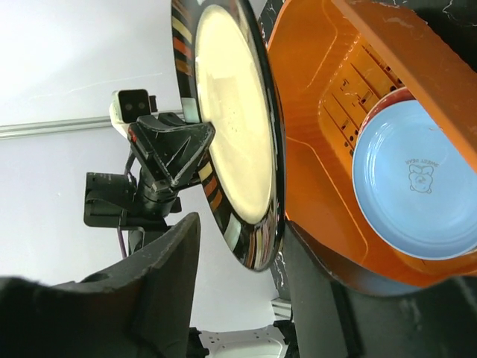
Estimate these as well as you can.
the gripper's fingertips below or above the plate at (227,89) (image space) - below
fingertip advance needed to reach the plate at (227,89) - 4.6 inches
